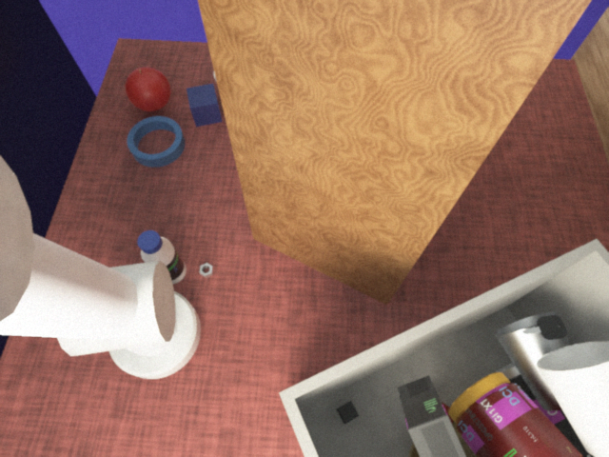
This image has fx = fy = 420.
Is the jar near (506,422) less than 80 centimeters away from where the picture was taken? Answer: Yes
Of the cube near (204,105) and the point at (260,9), which lies nearer to the camera? Answer: The point at (260,9)
Depth of the point at (344,388) from the viewer? Give it in centimeters. Answer: About 58.9 centimeters
